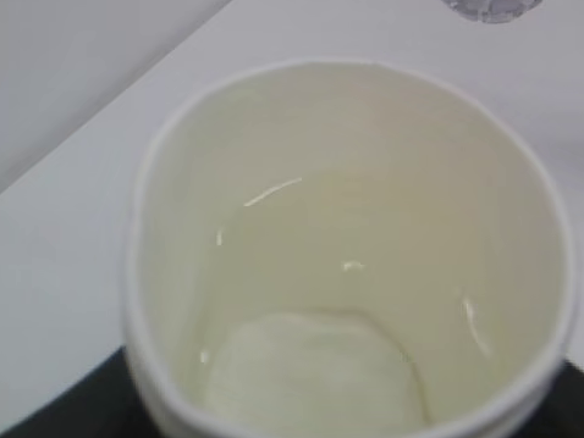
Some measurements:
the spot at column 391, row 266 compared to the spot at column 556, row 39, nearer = The spot at column 391, row 266.
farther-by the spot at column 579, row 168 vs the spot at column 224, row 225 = 32.9 centimeters.
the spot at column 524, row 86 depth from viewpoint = 54.7 centimeters.
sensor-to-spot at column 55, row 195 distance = 50.3 centimeters.
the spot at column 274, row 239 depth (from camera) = 13.4 centimeters.
